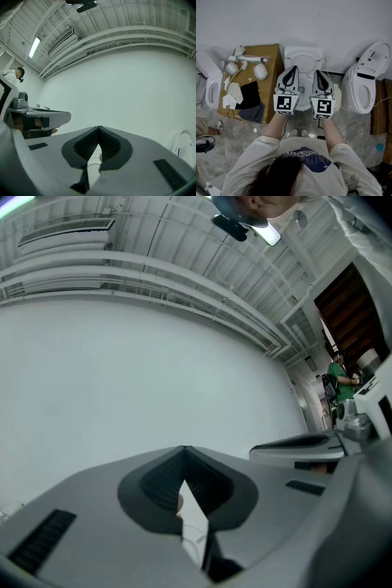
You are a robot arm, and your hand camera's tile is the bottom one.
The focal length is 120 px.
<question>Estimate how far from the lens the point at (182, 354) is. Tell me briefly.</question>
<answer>1004 mm or so.</answer>
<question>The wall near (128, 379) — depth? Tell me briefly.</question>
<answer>656 mm from the camera.</answer>
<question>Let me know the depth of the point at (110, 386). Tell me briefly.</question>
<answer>About 580 mm.</answer>
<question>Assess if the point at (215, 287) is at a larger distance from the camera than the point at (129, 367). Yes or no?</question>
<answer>yes</answer>
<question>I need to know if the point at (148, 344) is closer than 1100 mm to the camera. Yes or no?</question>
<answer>yes</answer>
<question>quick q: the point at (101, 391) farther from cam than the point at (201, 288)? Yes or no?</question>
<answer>no</answer>
